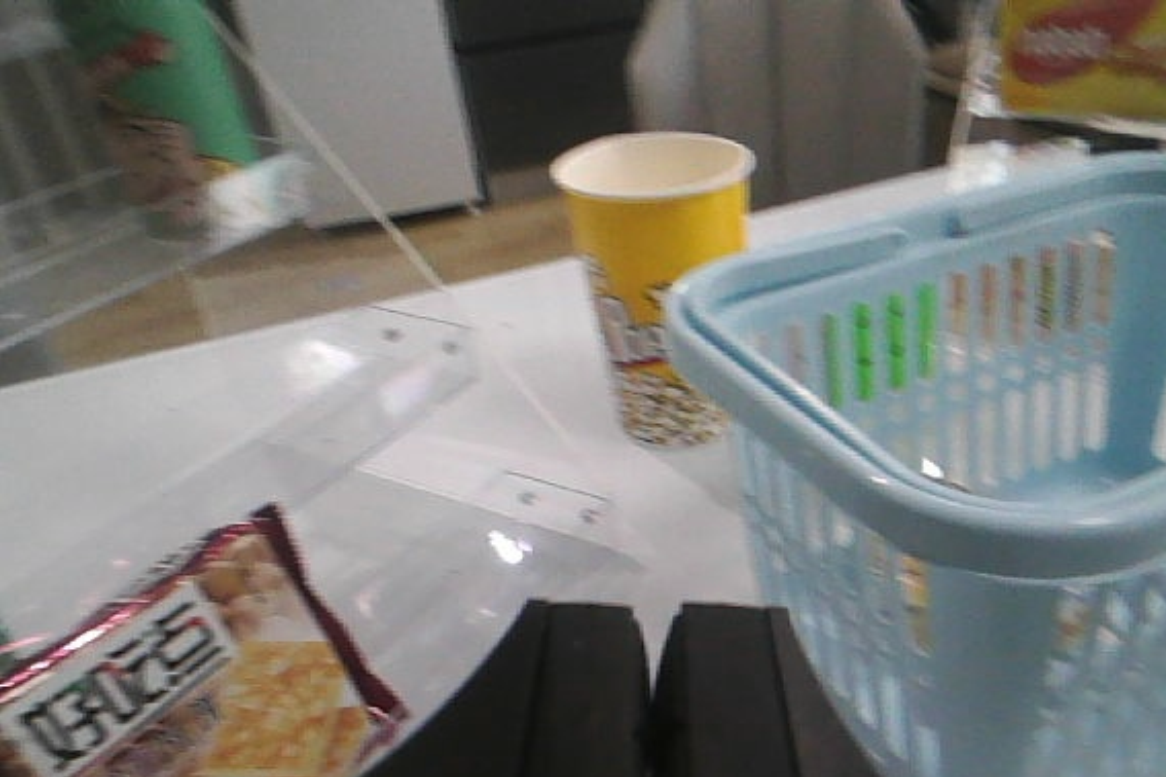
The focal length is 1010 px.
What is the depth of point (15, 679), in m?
0.35
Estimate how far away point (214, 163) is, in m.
0.50
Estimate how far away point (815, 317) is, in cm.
46.3
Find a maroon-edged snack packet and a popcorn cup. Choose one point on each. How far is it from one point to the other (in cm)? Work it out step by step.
Maroon-edged snack packet: pixel (214, 699), depth: about 39.2 cm
Popcorn cup: pixel (659, 200), depth: about 56.6 cm
Gap across the image: about 29.2 cm
Depth gap = 56.6 - 39.2 = 17.4 cm
Total distance = sqrt(gap across the image^2 + depth gap^2) = sqrt(29.2^2 + 17.4^2) = 34.0 cm
